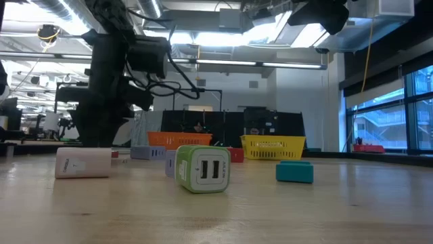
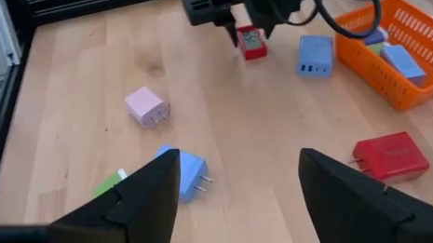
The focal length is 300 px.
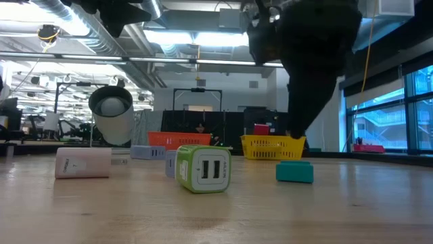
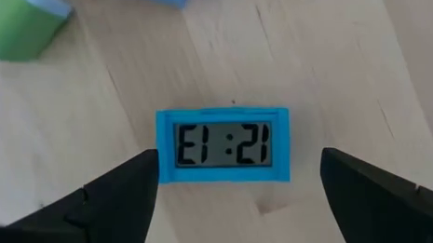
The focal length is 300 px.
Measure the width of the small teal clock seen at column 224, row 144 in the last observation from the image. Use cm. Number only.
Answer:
3.5
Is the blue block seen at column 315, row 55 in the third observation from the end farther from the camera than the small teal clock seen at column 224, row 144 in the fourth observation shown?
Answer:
yes
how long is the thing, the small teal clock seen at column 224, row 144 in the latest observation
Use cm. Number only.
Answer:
6.2
